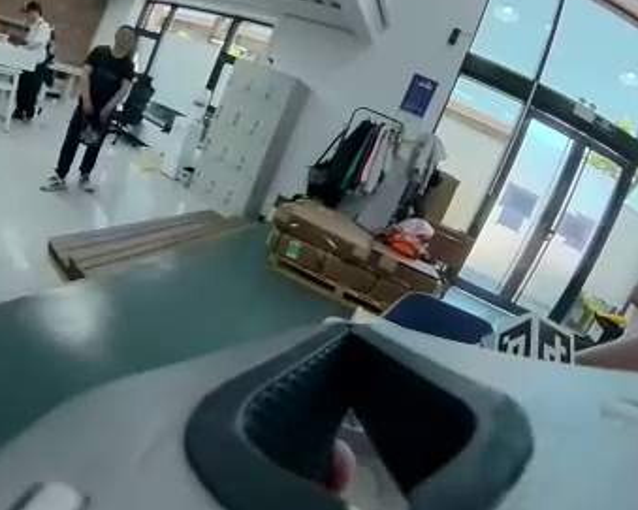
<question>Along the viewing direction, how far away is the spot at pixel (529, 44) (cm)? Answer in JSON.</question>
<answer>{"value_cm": 219}</answer>
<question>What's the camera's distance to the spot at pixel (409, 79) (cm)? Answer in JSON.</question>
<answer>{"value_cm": 260}</answer>
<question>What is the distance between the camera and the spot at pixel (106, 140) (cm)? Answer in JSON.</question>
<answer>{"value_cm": 356}</answer>
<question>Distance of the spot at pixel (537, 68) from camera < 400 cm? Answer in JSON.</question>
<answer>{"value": true}</answer>
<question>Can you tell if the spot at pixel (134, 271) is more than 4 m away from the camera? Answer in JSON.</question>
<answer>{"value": false}</answer>
